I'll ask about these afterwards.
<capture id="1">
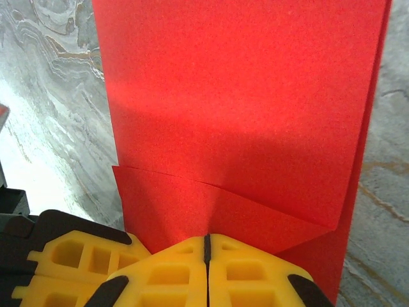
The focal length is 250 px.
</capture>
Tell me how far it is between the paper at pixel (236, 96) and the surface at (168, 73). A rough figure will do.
3 cm.
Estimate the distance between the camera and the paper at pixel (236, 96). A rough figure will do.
7 cm.
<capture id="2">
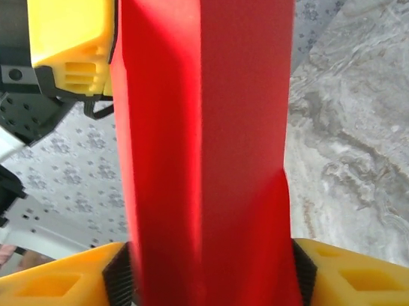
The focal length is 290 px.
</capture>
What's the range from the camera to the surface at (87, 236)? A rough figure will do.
46 cm.
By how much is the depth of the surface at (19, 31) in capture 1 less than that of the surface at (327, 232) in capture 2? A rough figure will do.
22 cm.
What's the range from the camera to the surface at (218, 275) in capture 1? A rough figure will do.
6 cm.
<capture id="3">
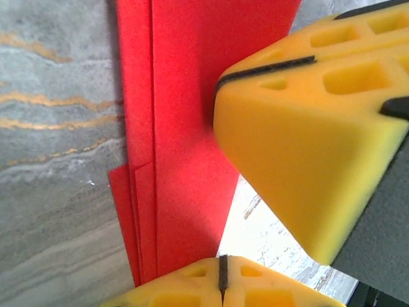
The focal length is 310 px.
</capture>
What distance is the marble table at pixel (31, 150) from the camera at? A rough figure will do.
5 cm.
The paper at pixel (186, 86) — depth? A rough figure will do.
7 cm.
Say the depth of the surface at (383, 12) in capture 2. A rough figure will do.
52 cm.
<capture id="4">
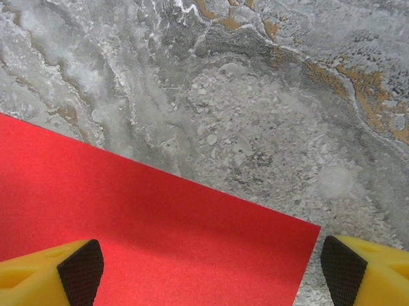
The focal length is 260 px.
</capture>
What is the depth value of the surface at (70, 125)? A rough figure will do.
12 cm.
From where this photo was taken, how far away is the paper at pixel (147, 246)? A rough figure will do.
11 cm.
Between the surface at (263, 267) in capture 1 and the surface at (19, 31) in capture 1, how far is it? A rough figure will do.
20 cm.
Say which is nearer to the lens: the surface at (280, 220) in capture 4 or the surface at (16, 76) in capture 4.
The surface at (280, 220) in capture 4.
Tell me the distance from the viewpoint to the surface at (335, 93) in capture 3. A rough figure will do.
6 cm.
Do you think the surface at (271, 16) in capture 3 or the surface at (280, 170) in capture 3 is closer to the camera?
The surface at (280, 170) in capture 3.
